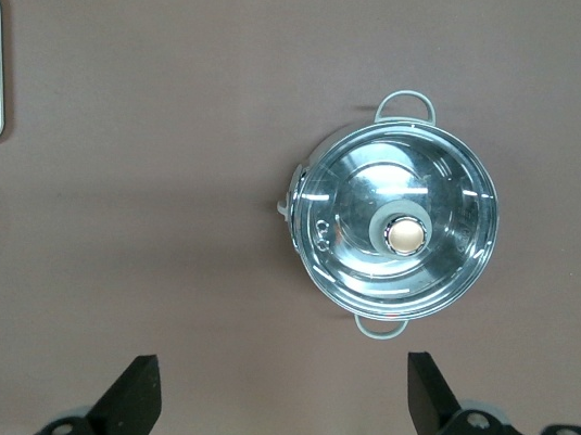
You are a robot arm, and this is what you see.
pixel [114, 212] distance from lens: 63.9cm
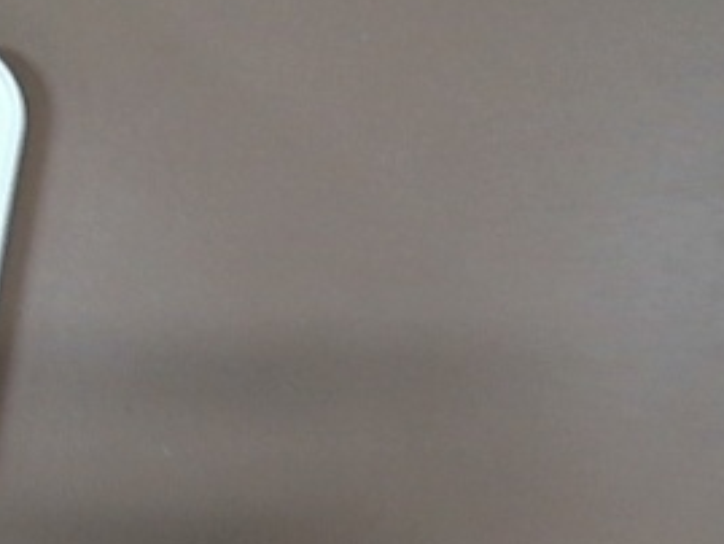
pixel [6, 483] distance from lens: 48.2cm
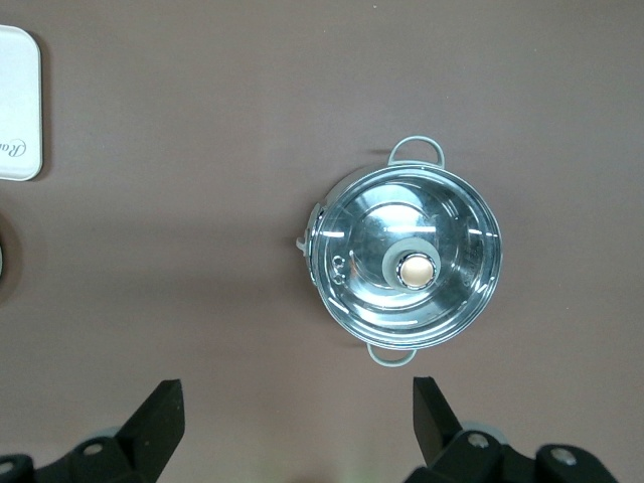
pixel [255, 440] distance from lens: 68.0cm
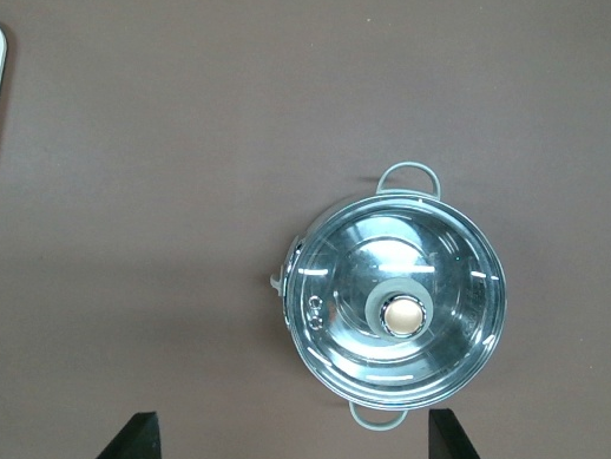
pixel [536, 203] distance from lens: 60.5cm
